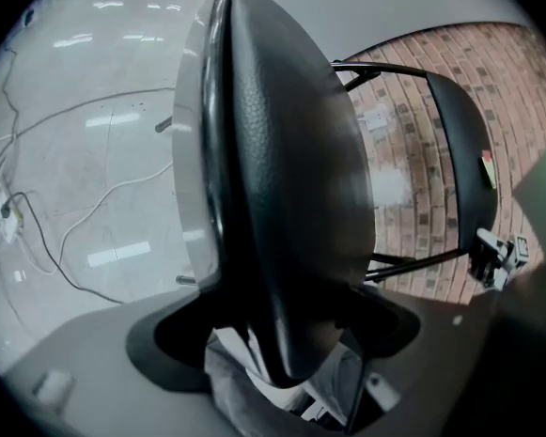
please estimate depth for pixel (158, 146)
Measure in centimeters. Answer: 34.9 centimeters.
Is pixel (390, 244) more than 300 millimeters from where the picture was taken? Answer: Yes.
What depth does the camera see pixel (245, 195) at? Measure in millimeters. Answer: 62 millimeters.
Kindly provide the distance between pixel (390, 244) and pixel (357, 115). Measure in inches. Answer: 23.0 inches.
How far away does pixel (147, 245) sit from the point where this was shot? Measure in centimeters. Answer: 33.5 centimeters.
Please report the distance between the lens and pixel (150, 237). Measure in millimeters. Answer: 343 millimeters.
